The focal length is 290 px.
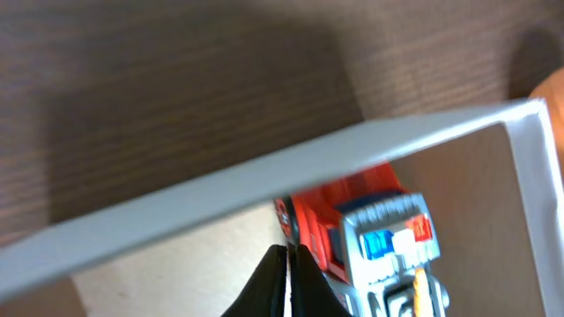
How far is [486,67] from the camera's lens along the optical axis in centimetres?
20.7

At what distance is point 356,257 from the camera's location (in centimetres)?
10.8

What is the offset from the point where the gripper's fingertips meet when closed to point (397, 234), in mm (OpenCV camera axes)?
(44, -5, 15)

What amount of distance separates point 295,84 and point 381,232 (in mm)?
102

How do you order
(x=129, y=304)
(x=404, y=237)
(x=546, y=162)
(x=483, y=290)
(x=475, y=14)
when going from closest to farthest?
(x=546, y=162) → (x=404, y=237) → (x=483, y=290) → (x=129, y=304) → (x=475, y=14)

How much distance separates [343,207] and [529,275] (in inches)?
2.87

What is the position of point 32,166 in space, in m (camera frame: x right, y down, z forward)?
(-0.126, 0.004, 0.142)

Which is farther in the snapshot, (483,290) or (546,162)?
(483,290)

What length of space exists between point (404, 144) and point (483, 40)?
19.0cm

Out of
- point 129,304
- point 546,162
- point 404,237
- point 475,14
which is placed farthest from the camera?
point 475,14

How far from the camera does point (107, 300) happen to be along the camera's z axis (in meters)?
0.15

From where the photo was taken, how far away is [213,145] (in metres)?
0.16

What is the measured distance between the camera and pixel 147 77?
0.503ft

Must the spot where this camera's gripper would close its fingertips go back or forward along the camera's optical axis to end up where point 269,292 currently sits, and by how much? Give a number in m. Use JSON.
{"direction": "back", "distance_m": 0.032}

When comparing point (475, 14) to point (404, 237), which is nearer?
point (404, 237)

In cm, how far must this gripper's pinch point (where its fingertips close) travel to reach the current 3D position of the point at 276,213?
7.6

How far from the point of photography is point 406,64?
0.627 ft

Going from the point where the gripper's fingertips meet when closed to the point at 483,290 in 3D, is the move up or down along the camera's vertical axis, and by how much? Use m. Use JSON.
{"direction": "down", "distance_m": 0.027}

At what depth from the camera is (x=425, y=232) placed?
11.3cm

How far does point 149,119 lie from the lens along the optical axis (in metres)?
0.15

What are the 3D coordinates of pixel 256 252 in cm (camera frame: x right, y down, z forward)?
(-1.6, 5.5, 17.0)

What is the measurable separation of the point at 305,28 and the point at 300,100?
44mm

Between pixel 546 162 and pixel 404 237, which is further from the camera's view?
pixel 404 237

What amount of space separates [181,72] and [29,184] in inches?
3.71

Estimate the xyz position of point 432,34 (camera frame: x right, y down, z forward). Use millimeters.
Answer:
(102, -86, 195)

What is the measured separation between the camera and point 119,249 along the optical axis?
0.06m

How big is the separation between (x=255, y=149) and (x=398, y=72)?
4.29 inches
